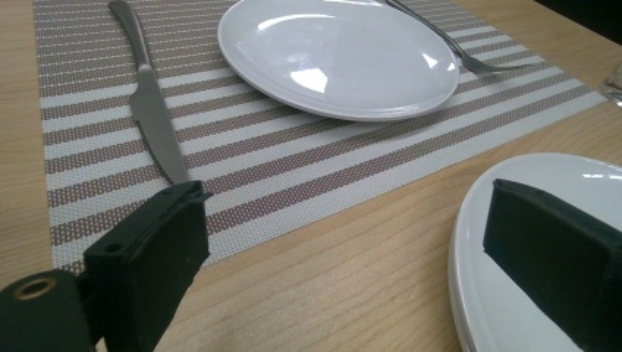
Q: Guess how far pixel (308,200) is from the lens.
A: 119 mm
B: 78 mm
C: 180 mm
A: C
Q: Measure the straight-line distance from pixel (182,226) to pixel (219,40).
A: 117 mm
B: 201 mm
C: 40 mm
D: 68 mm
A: B
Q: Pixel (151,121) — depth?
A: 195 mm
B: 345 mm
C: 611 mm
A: A
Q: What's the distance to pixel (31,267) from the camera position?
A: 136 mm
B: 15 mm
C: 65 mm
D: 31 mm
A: A
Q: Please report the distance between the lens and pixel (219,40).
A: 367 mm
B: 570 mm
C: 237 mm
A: C
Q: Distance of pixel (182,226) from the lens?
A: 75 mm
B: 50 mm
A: A
